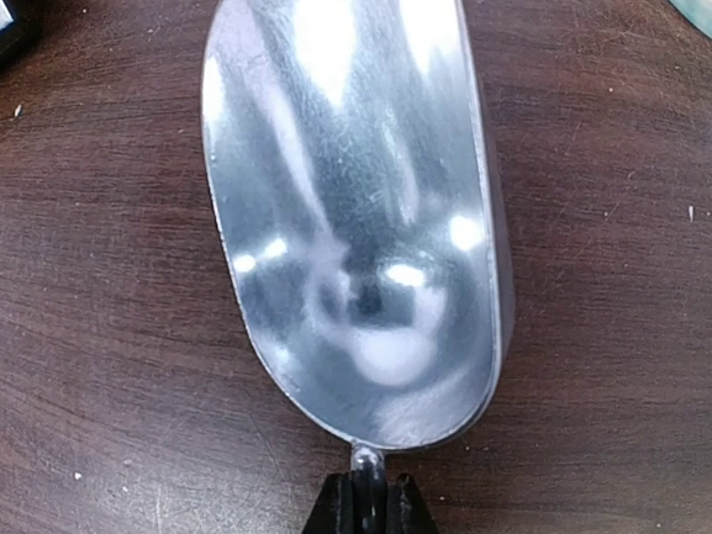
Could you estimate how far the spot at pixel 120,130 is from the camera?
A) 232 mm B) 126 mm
B

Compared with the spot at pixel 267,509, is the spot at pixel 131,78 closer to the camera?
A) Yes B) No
B

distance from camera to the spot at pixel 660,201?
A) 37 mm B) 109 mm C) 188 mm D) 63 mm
B

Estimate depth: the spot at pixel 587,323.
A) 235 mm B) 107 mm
B

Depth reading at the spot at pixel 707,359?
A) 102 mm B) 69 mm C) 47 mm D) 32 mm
A

